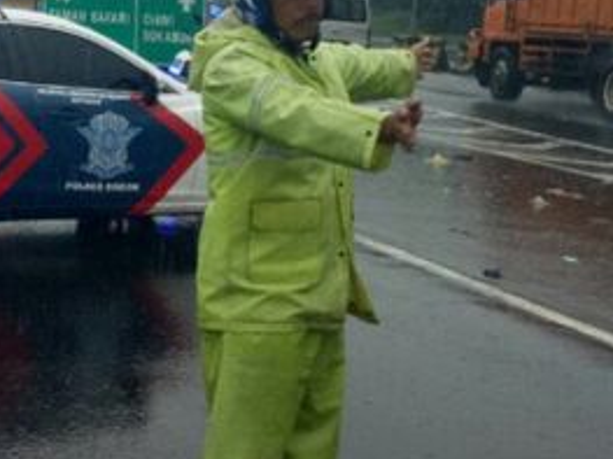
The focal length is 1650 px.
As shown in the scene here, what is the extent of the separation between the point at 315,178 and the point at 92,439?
222 centimetres

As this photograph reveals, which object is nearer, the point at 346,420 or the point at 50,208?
the point at 346,420

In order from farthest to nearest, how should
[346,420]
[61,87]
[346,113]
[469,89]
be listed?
[469,89]
[61,87]
[346,420]
[346,113]

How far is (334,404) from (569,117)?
2004 centimetres

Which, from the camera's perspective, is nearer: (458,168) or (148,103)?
(148,103)

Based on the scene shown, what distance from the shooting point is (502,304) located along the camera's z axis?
368 inches

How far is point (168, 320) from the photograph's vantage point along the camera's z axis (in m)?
8.36

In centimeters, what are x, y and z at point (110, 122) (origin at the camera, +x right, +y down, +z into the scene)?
(-118, -64, 985)

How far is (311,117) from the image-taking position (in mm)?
4080

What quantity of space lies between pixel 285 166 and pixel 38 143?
18.0 ft

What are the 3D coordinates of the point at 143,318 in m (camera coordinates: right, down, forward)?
(-0.83, 0.45, 8.38)

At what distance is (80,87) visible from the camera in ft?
32.2

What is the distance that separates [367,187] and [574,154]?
4.78 meters

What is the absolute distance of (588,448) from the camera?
656 centimetres

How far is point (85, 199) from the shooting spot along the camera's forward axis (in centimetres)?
985

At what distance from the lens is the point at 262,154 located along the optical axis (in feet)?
14.3

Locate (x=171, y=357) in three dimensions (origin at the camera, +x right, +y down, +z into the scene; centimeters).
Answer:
(-62, 59, 759)

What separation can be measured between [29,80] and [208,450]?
5.69 m

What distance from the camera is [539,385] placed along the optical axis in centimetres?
752

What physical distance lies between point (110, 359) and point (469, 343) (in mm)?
1872

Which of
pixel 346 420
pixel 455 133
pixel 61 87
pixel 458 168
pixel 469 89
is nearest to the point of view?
pixel 346 420

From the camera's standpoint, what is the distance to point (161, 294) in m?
8.99
